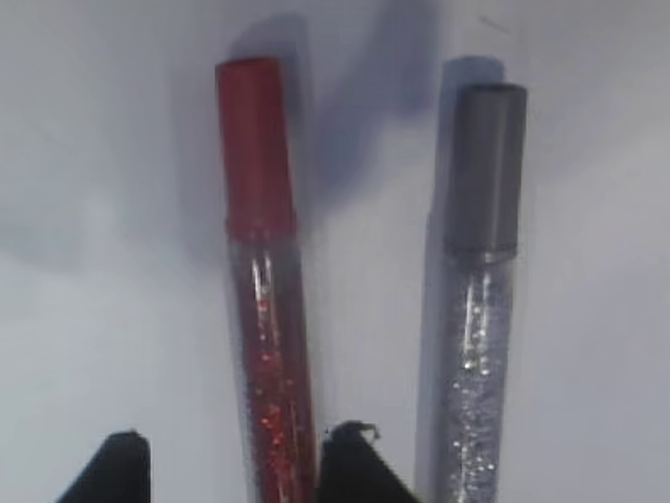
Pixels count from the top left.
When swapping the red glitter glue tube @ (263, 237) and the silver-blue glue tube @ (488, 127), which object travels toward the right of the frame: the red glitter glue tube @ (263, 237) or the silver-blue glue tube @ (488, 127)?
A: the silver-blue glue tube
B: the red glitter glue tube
B

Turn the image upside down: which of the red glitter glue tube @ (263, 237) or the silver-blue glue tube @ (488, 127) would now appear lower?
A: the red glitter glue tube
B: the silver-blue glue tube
B

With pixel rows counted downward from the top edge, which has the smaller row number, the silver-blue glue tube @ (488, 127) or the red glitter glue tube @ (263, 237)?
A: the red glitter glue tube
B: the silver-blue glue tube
B

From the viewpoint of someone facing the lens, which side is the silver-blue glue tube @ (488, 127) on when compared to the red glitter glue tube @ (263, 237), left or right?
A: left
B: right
A

